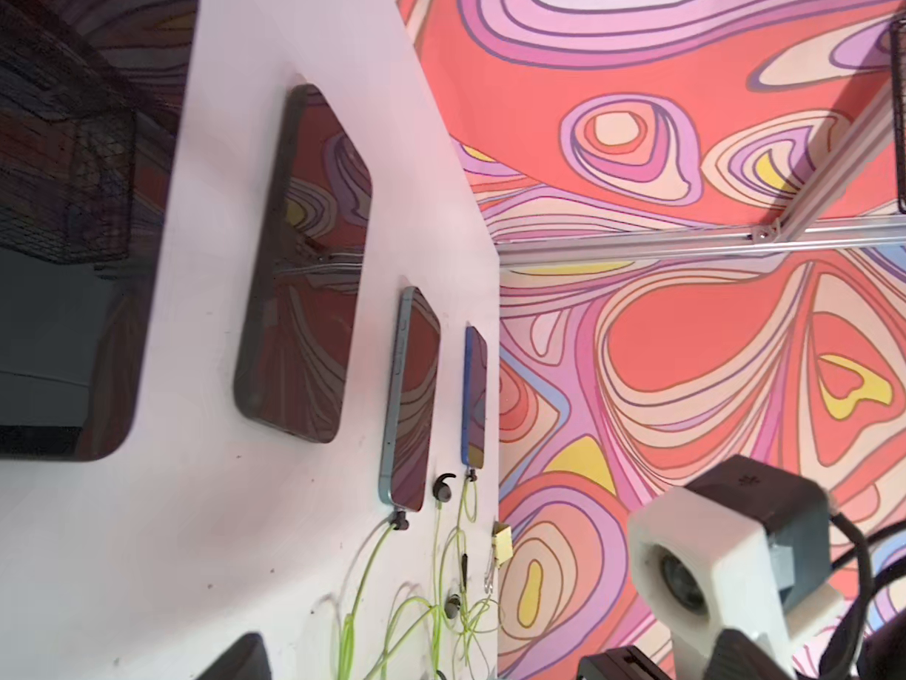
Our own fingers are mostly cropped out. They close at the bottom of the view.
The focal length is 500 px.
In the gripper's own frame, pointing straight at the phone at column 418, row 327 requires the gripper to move down.
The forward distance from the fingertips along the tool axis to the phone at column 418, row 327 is 286 mm.
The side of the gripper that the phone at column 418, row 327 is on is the left.
